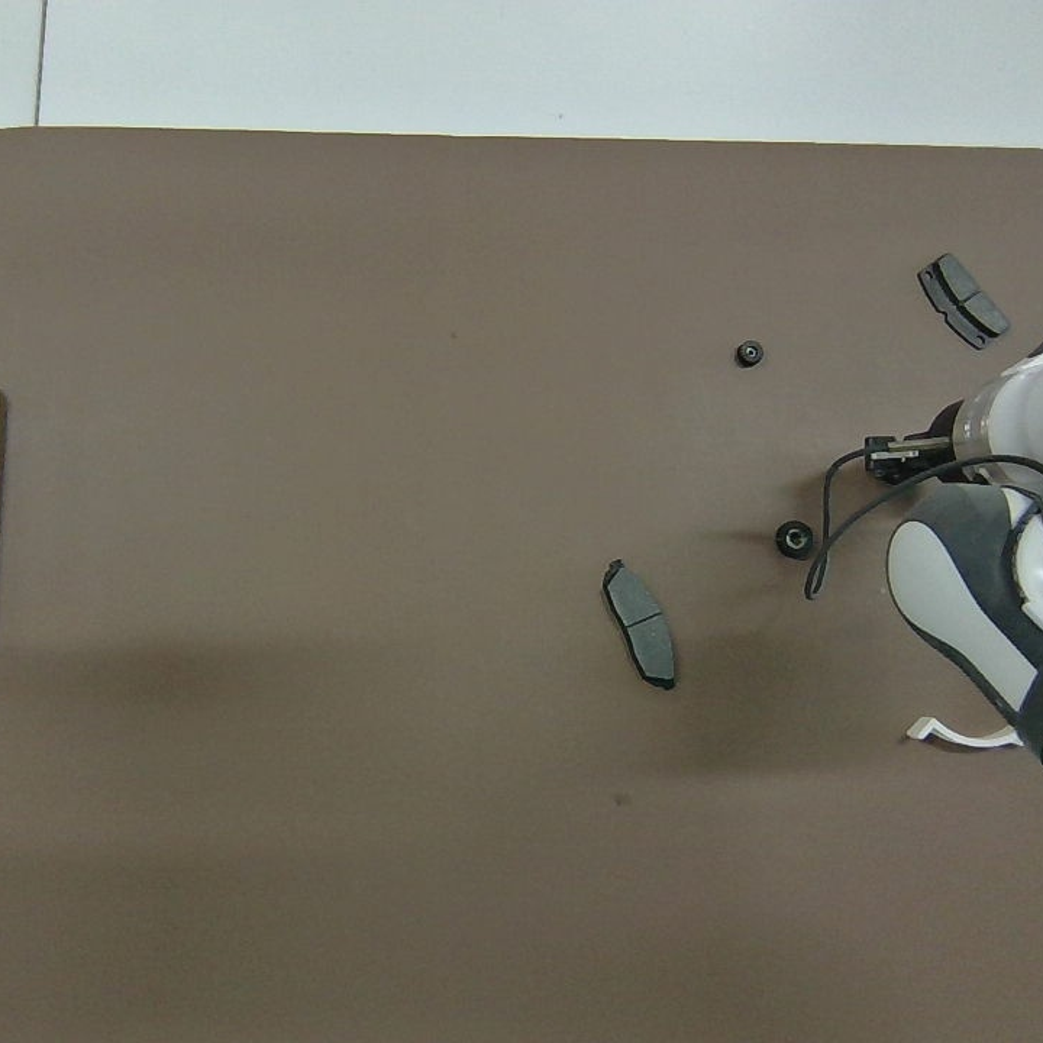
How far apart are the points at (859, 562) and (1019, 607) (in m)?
0.355
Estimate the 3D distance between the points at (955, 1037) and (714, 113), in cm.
84.1
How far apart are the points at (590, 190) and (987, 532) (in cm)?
51.1
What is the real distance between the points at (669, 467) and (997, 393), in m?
0.285
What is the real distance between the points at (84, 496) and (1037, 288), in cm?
89.1
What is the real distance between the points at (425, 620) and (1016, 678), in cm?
46.8
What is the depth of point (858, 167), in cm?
92.8
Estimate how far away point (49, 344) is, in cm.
89.4
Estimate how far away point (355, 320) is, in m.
0.900
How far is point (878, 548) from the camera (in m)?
0.883
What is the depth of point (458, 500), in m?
0.886
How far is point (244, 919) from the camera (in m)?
0.830
